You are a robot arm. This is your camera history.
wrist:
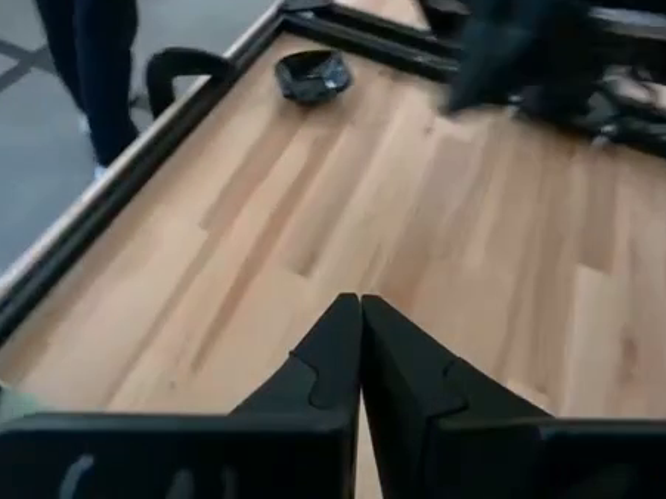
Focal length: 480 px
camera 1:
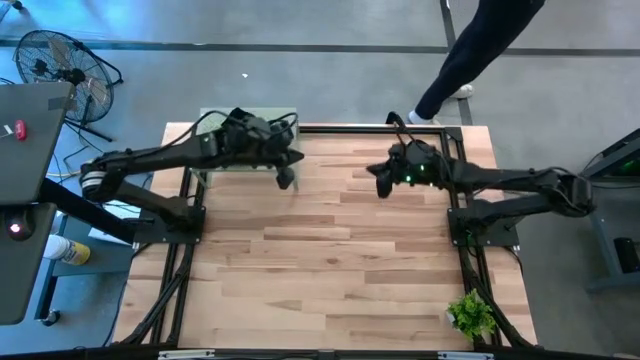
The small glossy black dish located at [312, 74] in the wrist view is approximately 3 inches in width.
